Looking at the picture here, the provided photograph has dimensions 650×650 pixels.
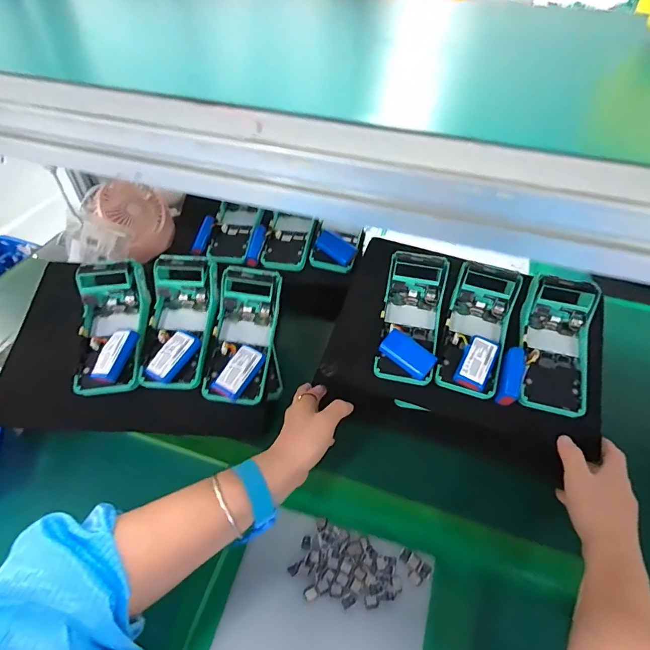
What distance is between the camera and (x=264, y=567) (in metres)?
0.430

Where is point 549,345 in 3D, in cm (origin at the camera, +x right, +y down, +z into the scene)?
(29.4, 2.7, 52.5)

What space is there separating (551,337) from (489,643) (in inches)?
14.00

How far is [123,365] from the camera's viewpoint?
0.491m

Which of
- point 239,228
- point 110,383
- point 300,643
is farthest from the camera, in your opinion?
point 239,228

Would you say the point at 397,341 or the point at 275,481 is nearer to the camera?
the point at 275,481

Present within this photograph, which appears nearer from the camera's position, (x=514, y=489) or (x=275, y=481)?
(x=275, y=481)

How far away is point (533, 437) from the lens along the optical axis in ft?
1.605

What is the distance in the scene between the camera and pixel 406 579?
42.6 centimetres

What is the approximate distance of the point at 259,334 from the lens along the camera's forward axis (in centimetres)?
55.0

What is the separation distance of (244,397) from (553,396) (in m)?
0.374

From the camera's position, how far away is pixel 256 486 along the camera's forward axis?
389 mm

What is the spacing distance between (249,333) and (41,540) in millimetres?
309

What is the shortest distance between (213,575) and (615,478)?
0.425 meters

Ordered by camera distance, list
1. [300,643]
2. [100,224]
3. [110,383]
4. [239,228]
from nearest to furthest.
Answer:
[300,643] → [110,383] → [100,224] → [239,228]

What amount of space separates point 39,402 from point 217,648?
16.04 inches

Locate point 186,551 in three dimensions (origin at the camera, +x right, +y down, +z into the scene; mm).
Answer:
(-119, 195, 345)

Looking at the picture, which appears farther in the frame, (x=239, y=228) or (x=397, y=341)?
(x=239, y=228)

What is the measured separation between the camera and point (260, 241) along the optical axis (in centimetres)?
67.3

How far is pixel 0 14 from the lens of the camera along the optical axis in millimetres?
665

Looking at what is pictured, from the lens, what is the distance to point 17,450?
506mm

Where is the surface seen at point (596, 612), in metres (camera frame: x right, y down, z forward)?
(0.222, 0.235, 0.327)

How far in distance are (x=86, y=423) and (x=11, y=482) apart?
144 millimetres
